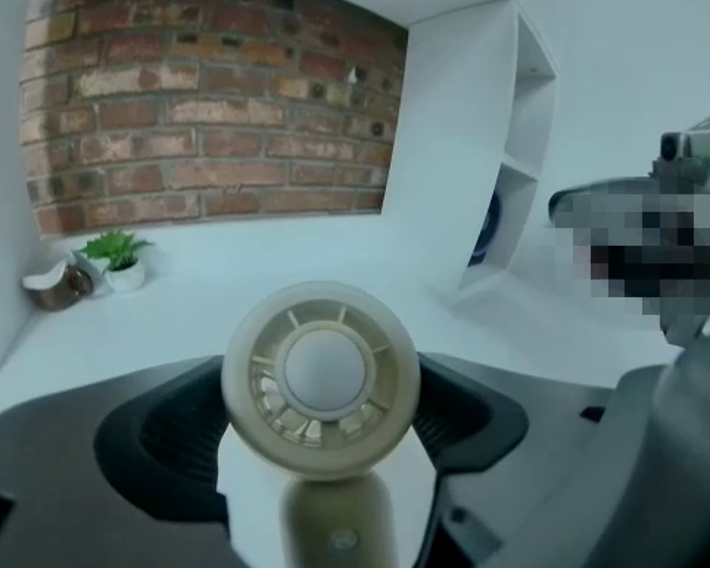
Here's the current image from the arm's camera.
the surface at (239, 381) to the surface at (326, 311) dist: 3.5 cm
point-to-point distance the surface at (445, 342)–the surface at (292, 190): 42.7 cm
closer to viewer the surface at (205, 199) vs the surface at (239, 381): the surface at (239, 381)
